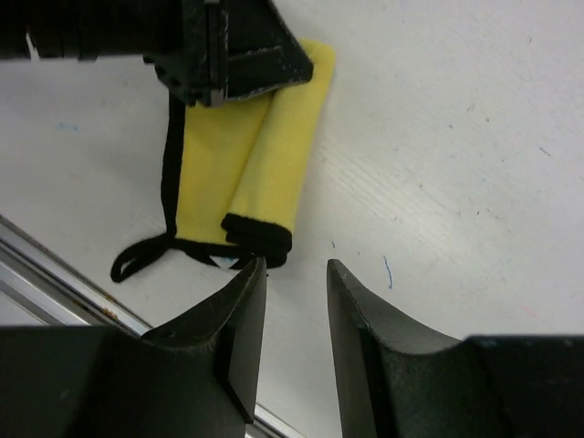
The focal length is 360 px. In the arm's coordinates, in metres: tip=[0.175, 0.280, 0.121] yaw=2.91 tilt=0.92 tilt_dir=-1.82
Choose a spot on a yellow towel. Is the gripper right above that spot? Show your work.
Yellow towel: pixel (235, 157)
Spot straight below the gripper: (295, 256)
Offset right in the picture ≈ -0.041 m
Offset up in the picture ≈ 0.067 m
Picture right, in the arm's axes = (cos(yaw), sin(yaw)) = (cos(2.91), sin(2.91)) = (-0.973, 0.230)
Picture up, in the arm's axes = (-sin(yaw), cos(yaw)) = (-0.230, -0.973)
Move = offset right × picture right + offset up × picture up = -0.041 × (-0.973, 0.230) + 0.067 × (-0.230, -0.973) = (0.024, -0.075) m
Target = tip + move = (0.175, 0.280) + (0.024, -0.075) = (0.199, 0.205) m
Distance to move = √(0.024² + (-0.075)²) = 0.079 m
Lined up (within 0.02 m)? 0.079 ≥ 0.02, so no
